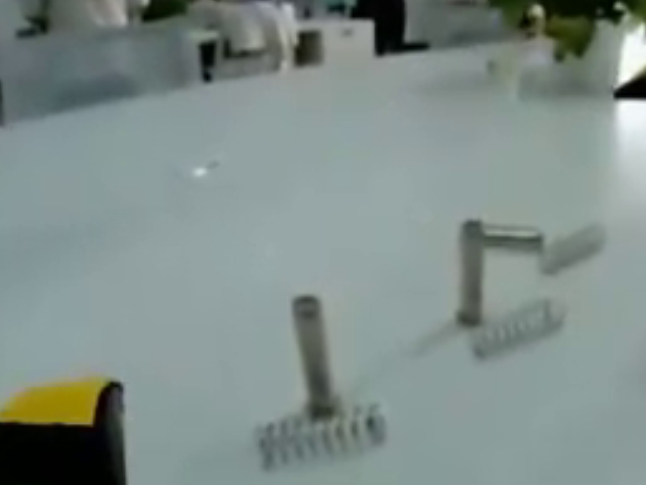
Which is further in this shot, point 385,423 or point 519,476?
point 385,423

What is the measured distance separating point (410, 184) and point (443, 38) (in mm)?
1303

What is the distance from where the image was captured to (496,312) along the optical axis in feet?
0.946

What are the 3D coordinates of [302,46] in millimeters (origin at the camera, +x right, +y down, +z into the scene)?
(-151, -1178, 3102)

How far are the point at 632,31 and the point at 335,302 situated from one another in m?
0.770

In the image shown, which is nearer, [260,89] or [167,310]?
[167,310]

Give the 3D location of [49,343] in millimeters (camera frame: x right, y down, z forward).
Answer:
(-169, 66, 292)

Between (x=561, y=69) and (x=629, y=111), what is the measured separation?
18.2 cm

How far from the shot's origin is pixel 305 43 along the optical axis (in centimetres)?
309.4

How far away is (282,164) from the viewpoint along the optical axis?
0.578 m

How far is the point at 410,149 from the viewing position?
59.1 cm

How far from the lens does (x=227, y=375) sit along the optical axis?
0.867 feet

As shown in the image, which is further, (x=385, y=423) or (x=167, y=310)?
(x=167, y=310)

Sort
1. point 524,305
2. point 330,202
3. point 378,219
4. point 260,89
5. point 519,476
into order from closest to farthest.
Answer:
point 519,476
point 524,305
point 378,219
point 330,202
point 260,89

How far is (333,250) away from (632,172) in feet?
1.012

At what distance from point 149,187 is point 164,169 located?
0.197 feet

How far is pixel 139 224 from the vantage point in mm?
448

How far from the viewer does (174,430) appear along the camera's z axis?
0.755 ft

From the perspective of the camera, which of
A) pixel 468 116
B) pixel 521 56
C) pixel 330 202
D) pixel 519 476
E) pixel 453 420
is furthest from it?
pixel 521 56

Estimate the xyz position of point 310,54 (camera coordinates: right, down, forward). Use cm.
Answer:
(-10.2, -113.8, 312.4)

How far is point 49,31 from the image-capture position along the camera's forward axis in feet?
7.123

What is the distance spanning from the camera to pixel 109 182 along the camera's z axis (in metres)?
0.562

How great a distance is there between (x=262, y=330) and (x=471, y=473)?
0.145 meters
